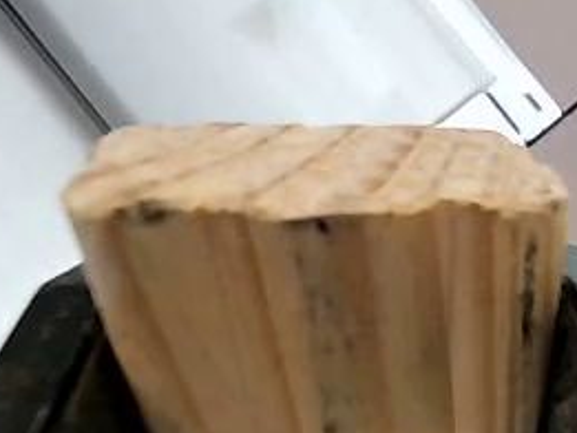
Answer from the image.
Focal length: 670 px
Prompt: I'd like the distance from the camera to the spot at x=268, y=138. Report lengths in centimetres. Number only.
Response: 7.7

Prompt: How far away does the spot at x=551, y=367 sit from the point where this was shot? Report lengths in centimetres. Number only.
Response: 6.9

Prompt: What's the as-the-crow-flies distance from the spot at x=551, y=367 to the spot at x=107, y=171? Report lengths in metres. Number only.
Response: 0.050

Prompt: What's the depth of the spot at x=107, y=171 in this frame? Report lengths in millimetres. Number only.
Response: 66

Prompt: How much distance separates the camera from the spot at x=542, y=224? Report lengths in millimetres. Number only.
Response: 62

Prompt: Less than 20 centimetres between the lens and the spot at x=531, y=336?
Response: yep

